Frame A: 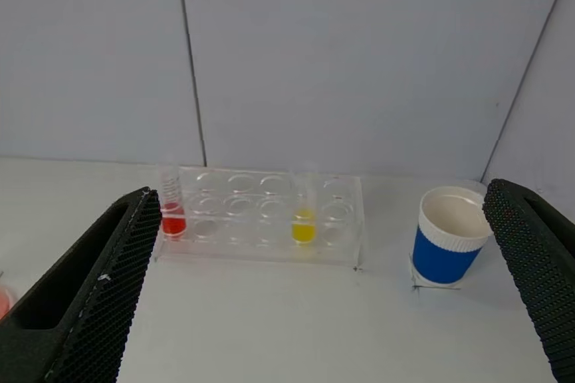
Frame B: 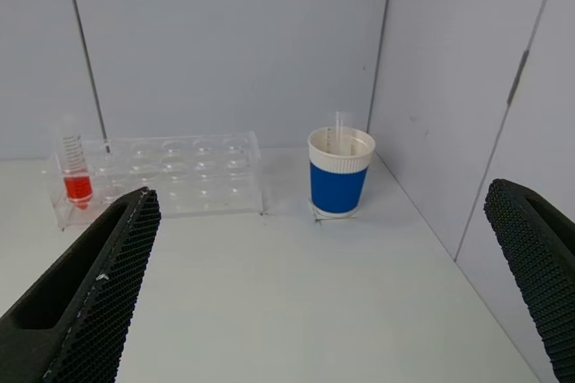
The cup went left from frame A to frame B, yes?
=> yes
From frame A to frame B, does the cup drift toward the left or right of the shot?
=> left
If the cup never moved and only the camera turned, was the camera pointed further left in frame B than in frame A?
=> no
